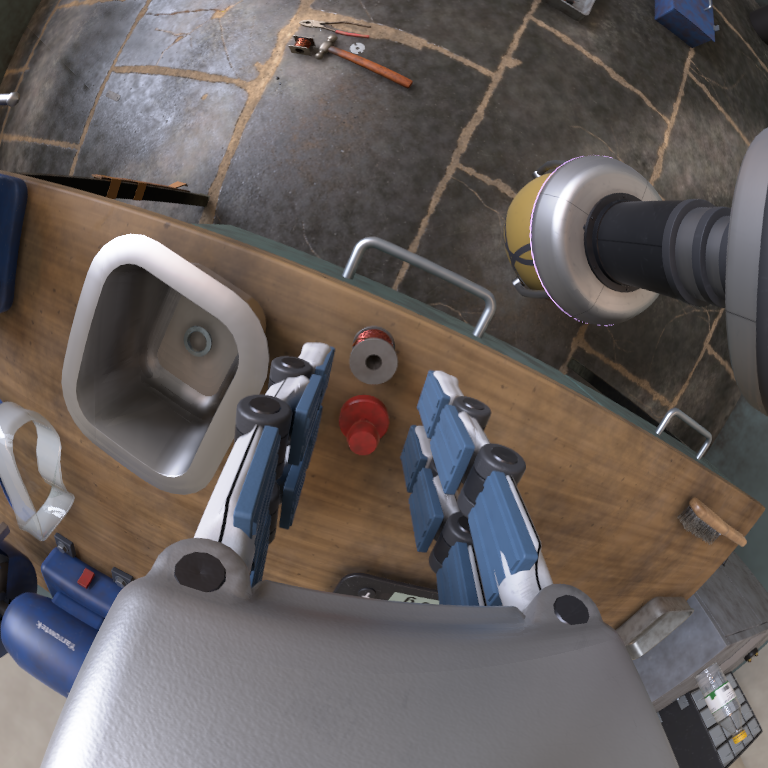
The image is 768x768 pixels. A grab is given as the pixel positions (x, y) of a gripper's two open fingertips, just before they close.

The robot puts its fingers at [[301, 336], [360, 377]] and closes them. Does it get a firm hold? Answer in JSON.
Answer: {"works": false, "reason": "finger_hits_object"}

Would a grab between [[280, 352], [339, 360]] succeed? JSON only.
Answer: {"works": false, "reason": "misses"}

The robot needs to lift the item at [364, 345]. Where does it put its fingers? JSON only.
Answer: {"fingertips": [[337, 350], [412, 350]]}

